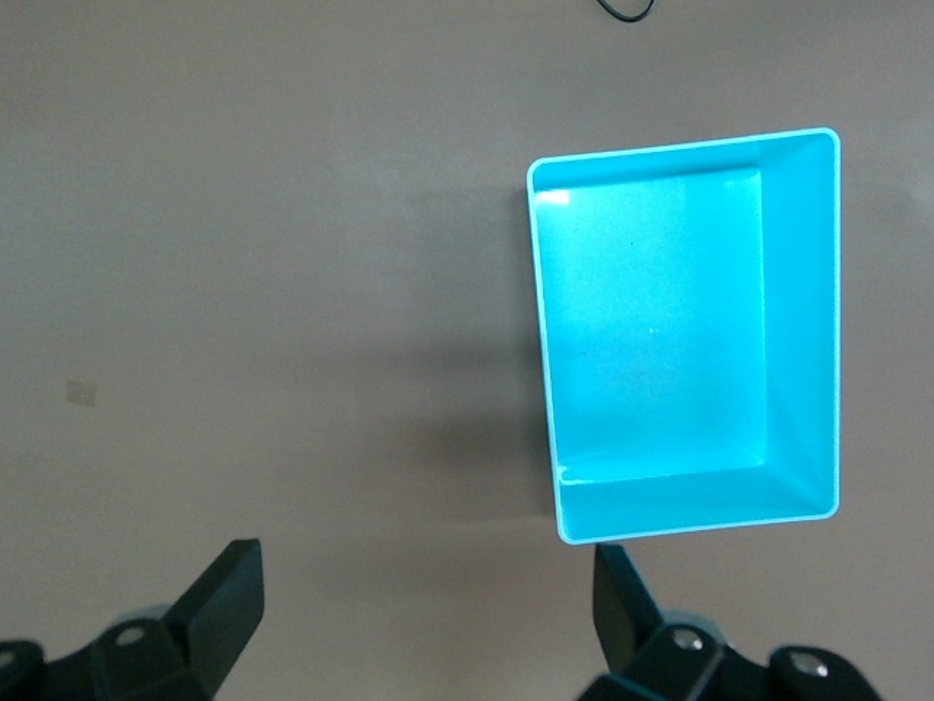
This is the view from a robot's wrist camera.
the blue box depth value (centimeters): 55
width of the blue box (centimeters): 25
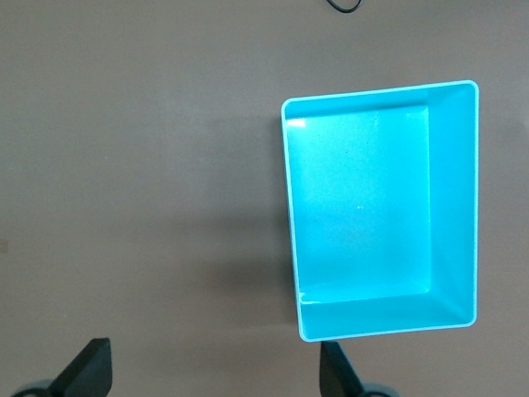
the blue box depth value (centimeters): 55
